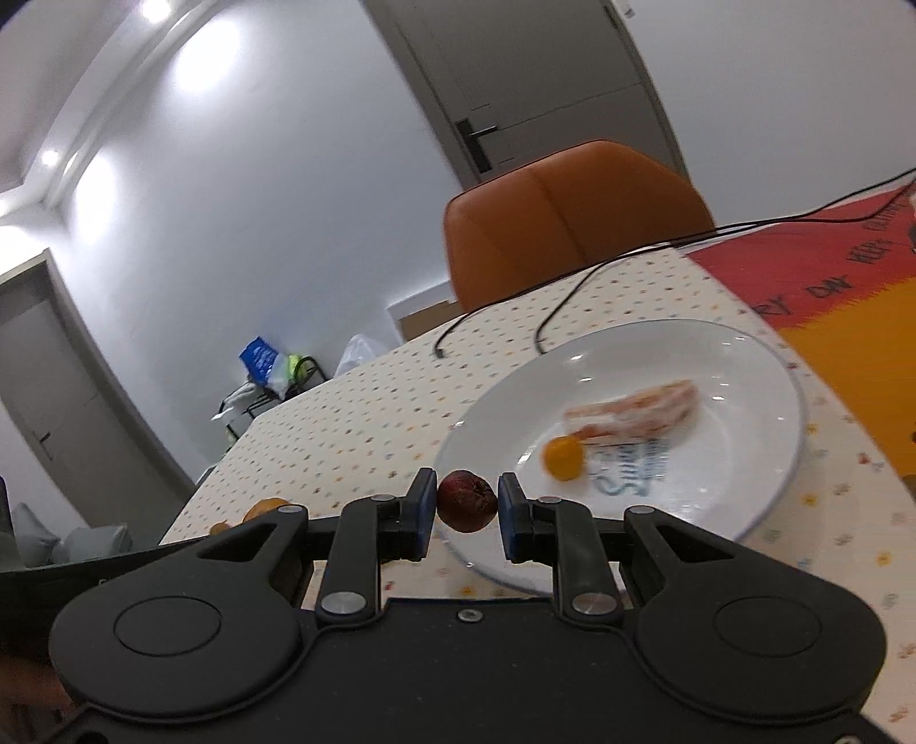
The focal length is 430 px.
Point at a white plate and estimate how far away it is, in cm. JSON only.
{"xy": [717, 474], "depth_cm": 18.9}
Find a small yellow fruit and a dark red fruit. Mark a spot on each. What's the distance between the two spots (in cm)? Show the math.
Small yellow fruit: at (564, 455), depth ≈ 23.8 cm
Dark red fruit: at (465, 499), depth ≈ 12.0 cm
Difference in the image plane ≈ 5.6 cm
Depth difference = 23.8 - 12.0 = 11.8 cm
Total distance = sqrt(difference in the image plane^2 + depth difference^2) = sqrt(5.6^2 + 11.8^2) = 13.1 cm
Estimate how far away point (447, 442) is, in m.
0.270
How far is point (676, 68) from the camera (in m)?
1.034
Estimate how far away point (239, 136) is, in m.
1.504
